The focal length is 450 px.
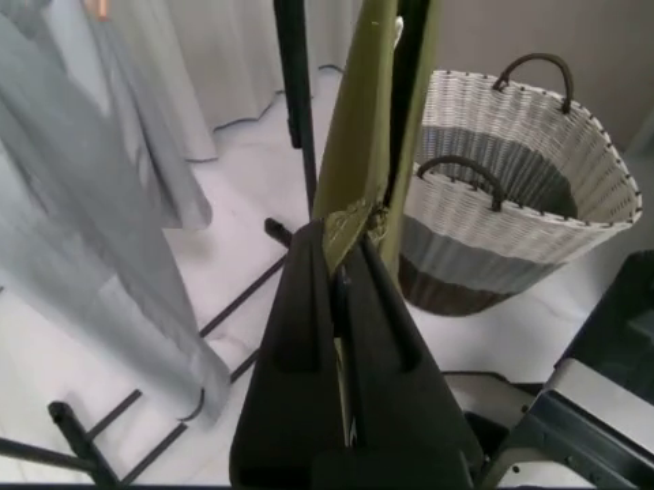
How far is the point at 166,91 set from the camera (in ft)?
4.01

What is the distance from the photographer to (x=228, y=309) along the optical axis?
1154 millimetres

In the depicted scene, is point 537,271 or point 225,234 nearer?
point 537,271

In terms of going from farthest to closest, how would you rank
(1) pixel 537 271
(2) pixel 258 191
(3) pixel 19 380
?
(2) pixel 258 191, (3) pixel 19 380, (1) pixel 537 271

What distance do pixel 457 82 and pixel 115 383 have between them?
3.479 ft

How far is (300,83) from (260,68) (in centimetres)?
81.5

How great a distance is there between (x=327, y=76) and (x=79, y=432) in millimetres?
1408

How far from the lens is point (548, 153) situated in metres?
0.97

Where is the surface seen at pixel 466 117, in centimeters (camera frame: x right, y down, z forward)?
(30.9, -28.5, 102.2)

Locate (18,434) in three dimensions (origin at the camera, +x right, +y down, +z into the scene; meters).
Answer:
(-0.741, 0.458, 0.993)

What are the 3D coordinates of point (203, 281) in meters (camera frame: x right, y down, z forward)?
(-0.345, 0.100, 1.209)

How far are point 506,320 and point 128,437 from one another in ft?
3.09

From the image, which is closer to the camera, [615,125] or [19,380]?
[19,380]

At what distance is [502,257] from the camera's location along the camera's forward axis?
2.828 feet

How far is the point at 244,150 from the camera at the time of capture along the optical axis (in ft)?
4.88

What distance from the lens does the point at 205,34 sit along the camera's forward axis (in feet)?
4.03

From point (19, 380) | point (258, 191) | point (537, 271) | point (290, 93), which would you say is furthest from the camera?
point (258, 191)

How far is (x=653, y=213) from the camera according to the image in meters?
1.28

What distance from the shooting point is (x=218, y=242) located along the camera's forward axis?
1.28 m

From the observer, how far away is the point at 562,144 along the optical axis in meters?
0.94

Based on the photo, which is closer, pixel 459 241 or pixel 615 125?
pixel 459 241

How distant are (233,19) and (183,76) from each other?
234 millimetres

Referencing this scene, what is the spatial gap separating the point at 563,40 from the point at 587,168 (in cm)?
69.1
